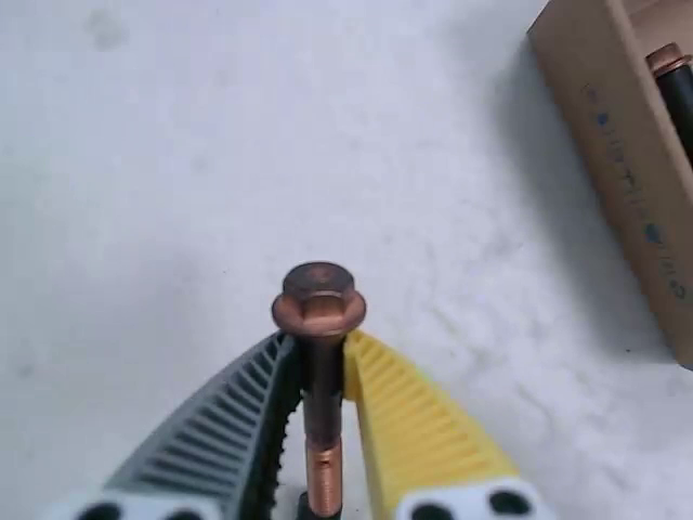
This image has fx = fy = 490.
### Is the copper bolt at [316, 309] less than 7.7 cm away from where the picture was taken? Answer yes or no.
No

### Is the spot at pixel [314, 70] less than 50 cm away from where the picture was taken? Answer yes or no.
Yes

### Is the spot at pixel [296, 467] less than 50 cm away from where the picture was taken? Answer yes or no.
Yes

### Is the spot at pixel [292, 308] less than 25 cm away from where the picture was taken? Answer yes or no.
Yes

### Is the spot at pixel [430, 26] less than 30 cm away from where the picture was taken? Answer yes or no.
Yes

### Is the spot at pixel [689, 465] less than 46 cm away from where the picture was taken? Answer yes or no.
Yes

